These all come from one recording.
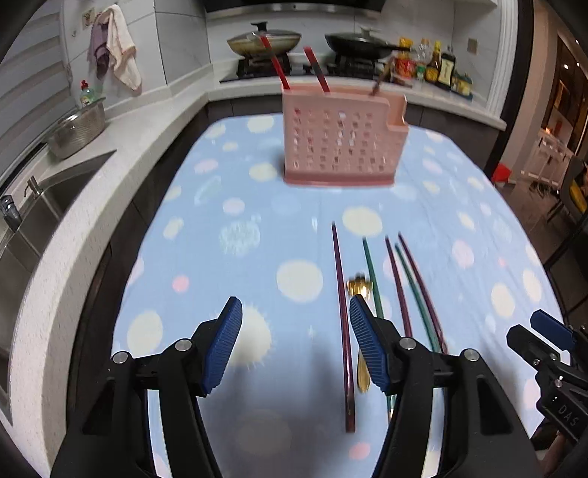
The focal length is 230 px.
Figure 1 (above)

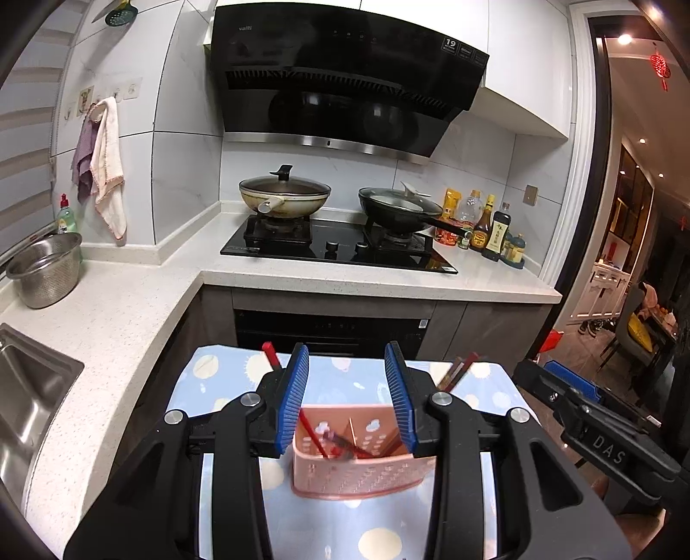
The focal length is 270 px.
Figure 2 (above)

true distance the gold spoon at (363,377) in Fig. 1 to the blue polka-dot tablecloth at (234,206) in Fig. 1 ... 26.3 cm
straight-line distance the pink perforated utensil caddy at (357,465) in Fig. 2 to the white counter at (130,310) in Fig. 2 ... 51.3 cm
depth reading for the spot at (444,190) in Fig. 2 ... 119.8 cm
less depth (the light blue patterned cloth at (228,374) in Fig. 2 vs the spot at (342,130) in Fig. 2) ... the light blue patterned cloth at (228,374) in Fig. 2
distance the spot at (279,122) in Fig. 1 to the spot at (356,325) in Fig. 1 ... 48.6 cm
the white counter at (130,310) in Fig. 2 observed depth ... 41.1 cm
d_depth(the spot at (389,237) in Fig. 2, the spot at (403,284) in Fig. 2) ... 25.2 cm
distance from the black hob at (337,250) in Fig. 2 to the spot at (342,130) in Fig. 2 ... 52.0 cm
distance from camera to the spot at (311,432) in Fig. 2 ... 25.0 cm
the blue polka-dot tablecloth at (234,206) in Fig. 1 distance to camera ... 31.2 cm
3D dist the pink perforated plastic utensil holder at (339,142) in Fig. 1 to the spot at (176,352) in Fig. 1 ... 30.1 cm
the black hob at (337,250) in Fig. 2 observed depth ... 80.9 cm
